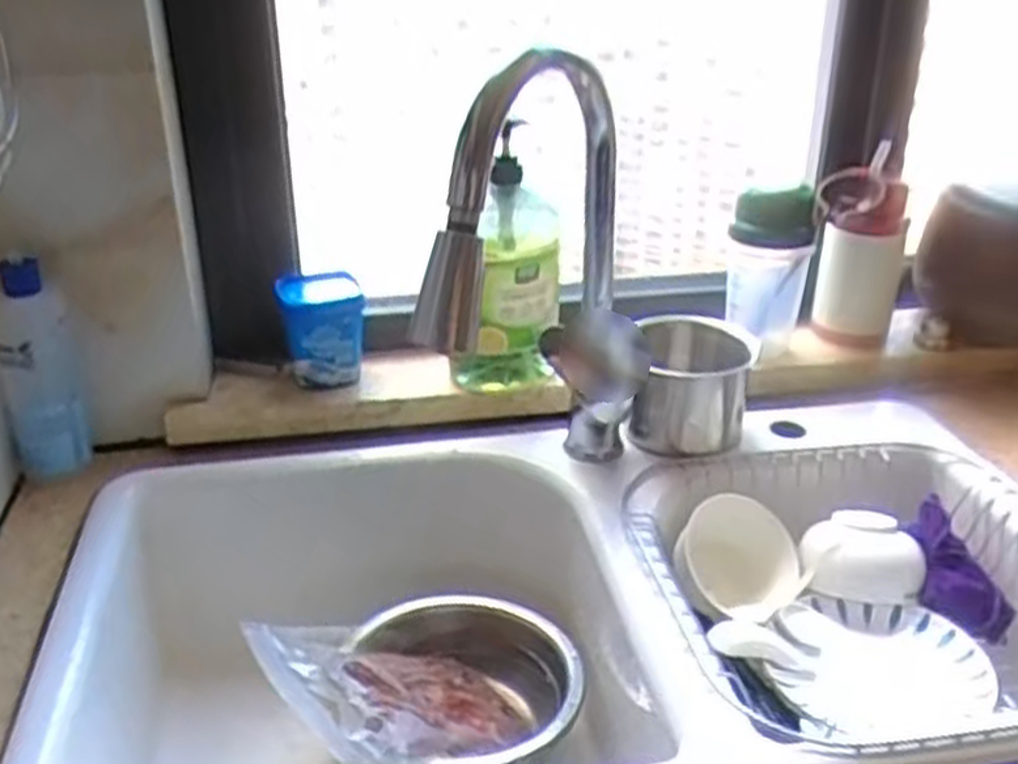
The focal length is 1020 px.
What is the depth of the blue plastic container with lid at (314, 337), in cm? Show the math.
Opposite edges: (323, 273), (323, 389)
Actual size ≈ 11.6 cm
Size in pixels = 389 − 273 = 116 px
Depth = focal length × actual size / size in pixels = 1020 × 11.6 / 116 = 102.0 cm
